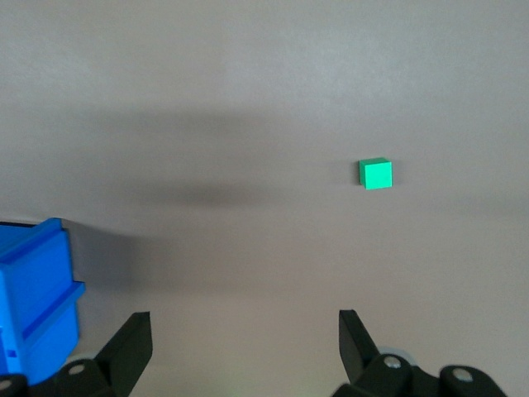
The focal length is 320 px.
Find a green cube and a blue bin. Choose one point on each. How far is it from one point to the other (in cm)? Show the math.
Green cube: pixel (375, 169), depth: about 43.1 cm
Blue bin: pixel (39, 293), depth: about 45.5 cm
Difference in the image plane: about 50.5 cm
Depth difference = 45.5 - 43.1 = 2.4 cm
Distance = sqrt(difference in the image plane^2 + depth difference^2) = sqrt(50.5^2 + 2.4^2) = 50.6 cm
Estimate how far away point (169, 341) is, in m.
0.58
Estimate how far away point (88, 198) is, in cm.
49.9
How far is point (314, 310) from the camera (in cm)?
54.1
